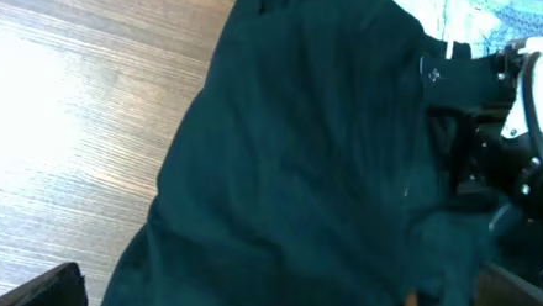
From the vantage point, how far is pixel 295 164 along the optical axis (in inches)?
14.13

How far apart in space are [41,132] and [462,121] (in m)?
0.355

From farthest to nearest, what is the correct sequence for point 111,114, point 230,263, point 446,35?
point 446,35 → point 111,114 → point 230,263

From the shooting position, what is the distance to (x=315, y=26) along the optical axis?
1.292 feet

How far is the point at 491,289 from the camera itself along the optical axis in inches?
3.42

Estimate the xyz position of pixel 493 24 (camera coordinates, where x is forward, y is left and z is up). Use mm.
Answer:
(472, -270, 157)

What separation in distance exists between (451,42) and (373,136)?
165mm

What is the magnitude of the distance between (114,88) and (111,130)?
0.126ft

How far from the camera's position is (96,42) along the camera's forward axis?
0.364 m

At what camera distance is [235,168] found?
1.130 ft

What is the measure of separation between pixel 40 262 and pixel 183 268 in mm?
122

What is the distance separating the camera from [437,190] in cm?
41.0

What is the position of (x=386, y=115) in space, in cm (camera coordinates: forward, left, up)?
(40.5, -11.8, 3.9)

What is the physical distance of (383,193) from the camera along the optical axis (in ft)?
1.299

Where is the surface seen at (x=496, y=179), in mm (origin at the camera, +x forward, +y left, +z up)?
(318, -183, -21)

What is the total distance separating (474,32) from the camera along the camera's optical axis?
46.5cm

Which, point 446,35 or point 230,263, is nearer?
point 230,263

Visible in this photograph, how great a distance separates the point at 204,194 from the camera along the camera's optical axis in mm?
335

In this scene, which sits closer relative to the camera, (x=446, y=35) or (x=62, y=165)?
(x=62, y=165)

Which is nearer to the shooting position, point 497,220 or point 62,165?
point 62,165

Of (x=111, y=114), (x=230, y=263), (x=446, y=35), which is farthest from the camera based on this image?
(x=446, y=35)

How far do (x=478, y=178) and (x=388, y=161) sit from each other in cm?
8.8

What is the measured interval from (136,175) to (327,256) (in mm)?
183
